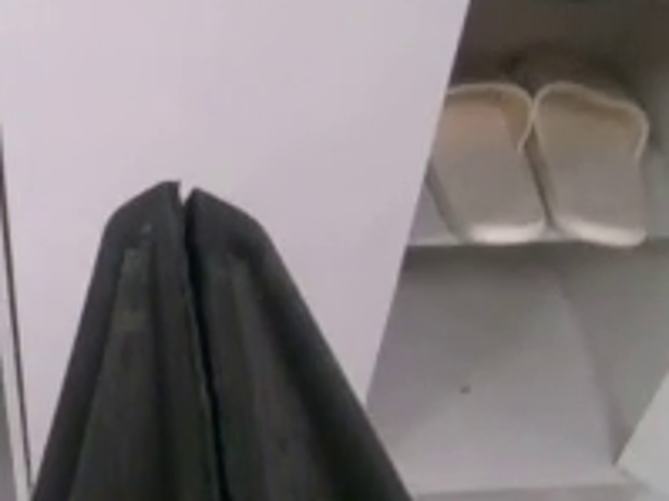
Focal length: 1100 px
Is pixel (300, 203) set back farther from the camera than pixel (603, 469)? Yes or no? no
What's the front-to-back distance from pixel (395, 263) to pixel (620, 361), relative to the camera? Round it. Tell me briefly. 10 in.
Find the difference in distance from the camera, pixel (495, 499) versus pixel (247, 89). Round it. Tell me briefly. 15 in more distance.
From this vantage point, how far off is pixel (485, 304)? Round it. Tell me briefly. 42 in, roughly.
Distance of pixel (485, 304) relative to pixel (603, 469)? Round it. Tell me briefly. 7 in or so.
Using depth, how far is pixel (300, 203) from pixel (395, 263)? Round it. Tell me briefly. approx 3 in
Give an estimate of the distance between pixel (247, 89) and pixel (620, 361). Round it. Tell me briefly. Roughly 19 in in a straight line.
